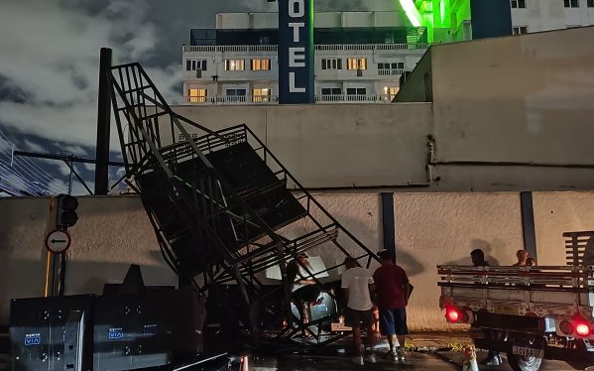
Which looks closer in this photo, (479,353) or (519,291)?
(519,291)

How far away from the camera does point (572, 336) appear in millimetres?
5981

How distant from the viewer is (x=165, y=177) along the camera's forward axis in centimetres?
837

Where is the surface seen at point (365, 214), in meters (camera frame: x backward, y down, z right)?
(-11.58, 0.67, 1.56)

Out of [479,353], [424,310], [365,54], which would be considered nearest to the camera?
[479,353]

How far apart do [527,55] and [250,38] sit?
181 ft

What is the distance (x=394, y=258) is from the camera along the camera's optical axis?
1141 cm

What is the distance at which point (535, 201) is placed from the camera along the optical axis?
11.5 metres

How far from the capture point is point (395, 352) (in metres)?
8.64

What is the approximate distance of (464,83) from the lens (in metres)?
14.4

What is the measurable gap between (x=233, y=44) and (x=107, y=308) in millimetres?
63452

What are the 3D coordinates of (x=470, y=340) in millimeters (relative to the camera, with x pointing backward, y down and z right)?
(-10077, 3055, 3411)

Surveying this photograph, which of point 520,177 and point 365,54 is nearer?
point 520,177

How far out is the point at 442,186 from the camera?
46.6 feet

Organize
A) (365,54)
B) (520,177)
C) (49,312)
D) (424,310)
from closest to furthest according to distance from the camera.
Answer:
1. (49,312)
2. (424,310)
3. (520,177)
4. (365,54)

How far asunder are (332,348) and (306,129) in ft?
22.9

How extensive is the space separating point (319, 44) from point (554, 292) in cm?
6224

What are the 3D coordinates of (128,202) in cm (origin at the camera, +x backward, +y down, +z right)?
(-1154, 40, -391)

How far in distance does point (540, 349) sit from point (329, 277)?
5.25 metres

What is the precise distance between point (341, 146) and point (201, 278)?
18.3ft

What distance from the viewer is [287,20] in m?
18.5

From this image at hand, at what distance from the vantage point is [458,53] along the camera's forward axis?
14530mm
